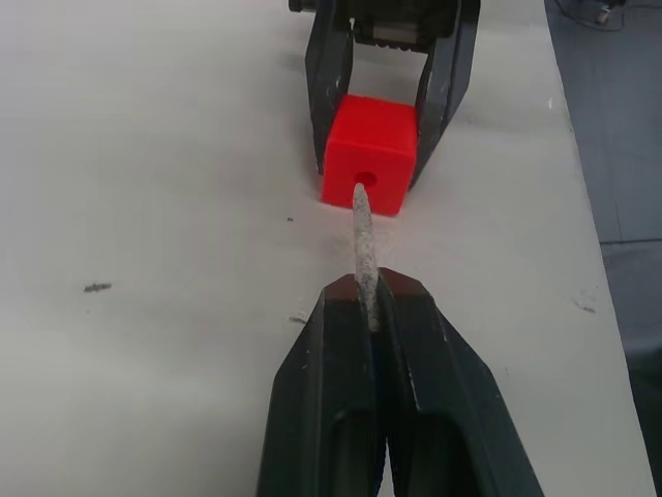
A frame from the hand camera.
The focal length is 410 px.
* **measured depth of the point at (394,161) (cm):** 14
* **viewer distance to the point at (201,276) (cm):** 14
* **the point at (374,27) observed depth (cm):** 17
